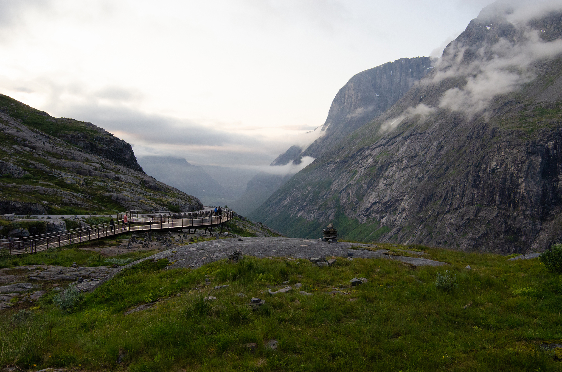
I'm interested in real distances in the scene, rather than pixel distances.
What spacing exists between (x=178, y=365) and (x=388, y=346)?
21.3ft

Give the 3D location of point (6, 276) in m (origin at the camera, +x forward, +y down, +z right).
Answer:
(20.03, 6.87, -20.79)

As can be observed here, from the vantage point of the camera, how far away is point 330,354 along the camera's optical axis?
8.11 meters

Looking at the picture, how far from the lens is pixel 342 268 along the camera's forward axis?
16516 millimetres

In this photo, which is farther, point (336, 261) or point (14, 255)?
point (14, 255)

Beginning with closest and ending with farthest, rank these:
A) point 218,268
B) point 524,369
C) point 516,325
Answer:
1. point 524,369
2. point 516,325
3. point 218,268

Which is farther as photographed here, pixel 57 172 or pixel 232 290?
pixel 57 172

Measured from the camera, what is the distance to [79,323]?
37.7 feet

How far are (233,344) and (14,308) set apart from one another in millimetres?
15052

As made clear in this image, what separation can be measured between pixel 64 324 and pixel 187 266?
723cm

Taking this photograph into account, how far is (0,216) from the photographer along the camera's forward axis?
3584cm

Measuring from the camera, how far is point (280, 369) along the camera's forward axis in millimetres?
7621

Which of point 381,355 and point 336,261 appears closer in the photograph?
point 381,355

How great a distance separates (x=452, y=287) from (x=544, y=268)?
6616 mm

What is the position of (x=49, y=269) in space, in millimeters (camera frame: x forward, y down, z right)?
(22297, 7044, -19537)

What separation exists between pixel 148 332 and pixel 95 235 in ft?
107

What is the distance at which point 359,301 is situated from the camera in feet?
38.0

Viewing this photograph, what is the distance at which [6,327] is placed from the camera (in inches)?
391

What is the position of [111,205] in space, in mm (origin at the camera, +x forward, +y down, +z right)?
(68562, 5158, -43857)

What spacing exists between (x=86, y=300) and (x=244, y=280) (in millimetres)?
8696

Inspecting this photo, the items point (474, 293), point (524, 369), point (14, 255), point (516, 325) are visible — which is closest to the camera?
point (524, 369)

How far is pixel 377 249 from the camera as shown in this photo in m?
23.6

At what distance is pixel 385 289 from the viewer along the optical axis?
43.1 ft
